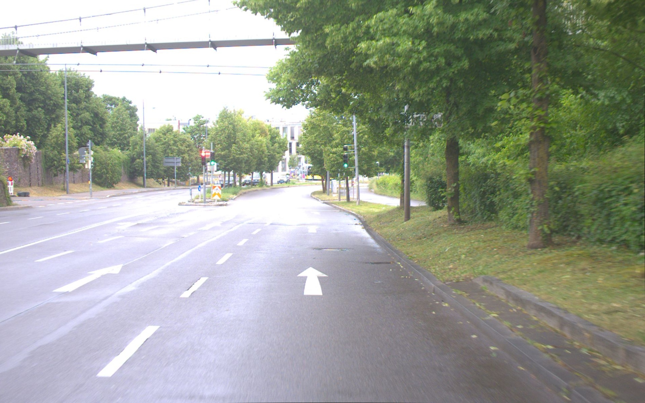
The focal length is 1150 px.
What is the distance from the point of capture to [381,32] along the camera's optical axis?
2279 centimetres

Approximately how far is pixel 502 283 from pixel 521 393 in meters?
5.75

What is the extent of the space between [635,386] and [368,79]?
19801mm

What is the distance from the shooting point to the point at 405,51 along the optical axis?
73.0 feet

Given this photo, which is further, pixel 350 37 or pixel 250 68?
pixel 250 68

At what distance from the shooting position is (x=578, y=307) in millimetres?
11161

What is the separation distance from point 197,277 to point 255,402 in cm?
1054

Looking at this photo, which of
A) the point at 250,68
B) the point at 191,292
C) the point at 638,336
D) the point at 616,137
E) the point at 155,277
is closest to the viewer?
the point at 638,336

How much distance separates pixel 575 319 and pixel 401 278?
327 inches

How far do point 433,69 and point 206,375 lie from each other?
45.3 feet

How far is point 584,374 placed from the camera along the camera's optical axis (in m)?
8.45

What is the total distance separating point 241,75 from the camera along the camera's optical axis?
49.7 metres

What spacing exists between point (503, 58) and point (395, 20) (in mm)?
2382

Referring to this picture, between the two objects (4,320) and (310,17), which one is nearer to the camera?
(4,320)

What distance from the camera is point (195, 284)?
1698 centimetres

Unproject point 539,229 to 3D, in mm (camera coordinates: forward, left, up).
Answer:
(19563, -3716, -539)

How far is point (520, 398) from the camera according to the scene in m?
8.24

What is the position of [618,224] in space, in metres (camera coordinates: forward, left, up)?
(14.87, -3.86, -0.35)

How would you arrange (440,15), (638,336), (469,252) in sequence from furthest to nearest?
(440,15)
(469,252)
(638,336)

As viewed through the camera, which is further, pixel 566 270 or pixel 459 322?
pixel 566 270

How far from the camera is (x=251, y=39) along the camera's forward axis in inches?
1779

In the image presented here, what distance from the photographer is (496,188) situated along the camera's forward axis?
990 inches

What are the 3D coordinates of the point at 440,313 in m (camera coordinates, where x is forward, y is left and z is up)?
(13.42, -1.40, -1.35)
